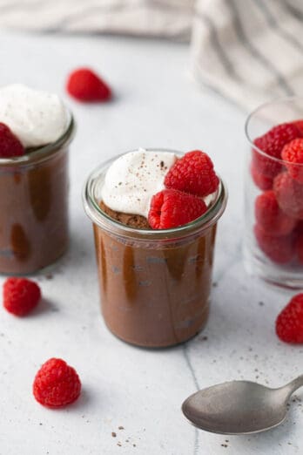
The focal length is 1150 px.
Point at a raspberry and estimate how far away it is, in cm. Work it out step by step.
Position in the image: (174, 209)
Opposite edges: (148, 213), (205, 203)
Span in the image = √((205 − 148)² + (213 − 203)²) = 58 px
Real span ≈ 2.7 cm
Depth = focal length × real span ÷ span in the image = 1150 × 2.7 ÷ 58 = 53.5 cm
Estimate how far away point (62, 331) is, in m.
0.60
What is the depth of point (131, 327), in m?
0.58
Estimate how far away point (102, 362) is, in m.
0.58
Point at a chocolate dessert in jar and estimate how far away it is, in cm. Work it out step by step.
Position in the image: (155, 243)
Opposite edges: (153, 346), (155, 151)
Span in the image = √((155 − 153)² + (346 − 151)²) = 195 px
Real span ≈ 9.6 cm
Depth = focal length × real span ÷ span in the image = 1150 × 9.6 ÷ 195 = 56.6 cm
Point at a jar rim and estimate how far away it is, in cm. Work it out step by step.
Position in the image: (147, 234)
Opposite edges: (83, 202), (218, 218)
Span in the image = √((218 − 83)² + (218 − 202)²) = 136 px
Real span ≈ 6.6 cm
Depth = focal length × real span ÷ span in the image = 1150 × 6.6 ÷ 136 = 55.8 cm
